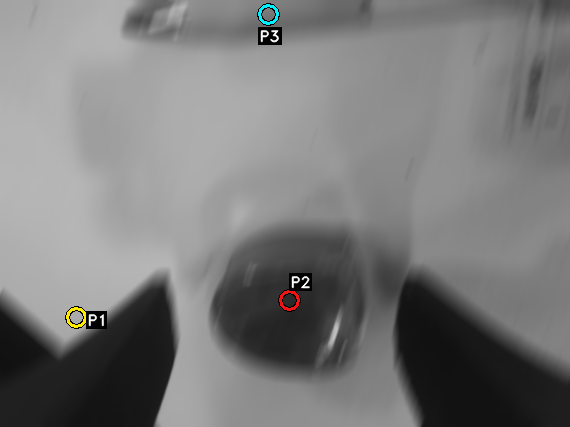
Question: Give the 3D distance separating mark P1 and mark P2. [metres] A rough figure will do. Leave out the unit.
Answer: 0.08

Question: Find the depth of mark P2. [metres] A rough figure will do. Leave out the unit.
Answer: 0.11

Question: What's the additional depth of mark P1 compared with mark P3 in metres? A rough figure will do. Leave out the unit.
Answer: 0.05

